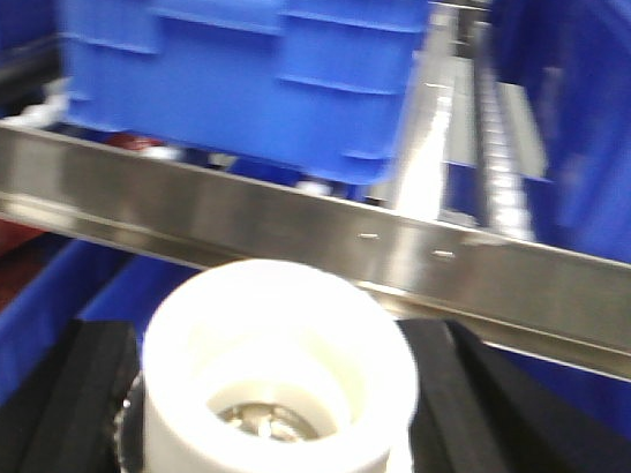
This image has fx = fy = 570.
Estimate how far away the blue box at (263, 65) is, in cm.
48.9
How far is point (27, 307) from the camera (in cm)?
84.0
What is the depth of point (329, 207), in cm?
43.5
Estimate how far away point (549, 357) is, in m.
0.45
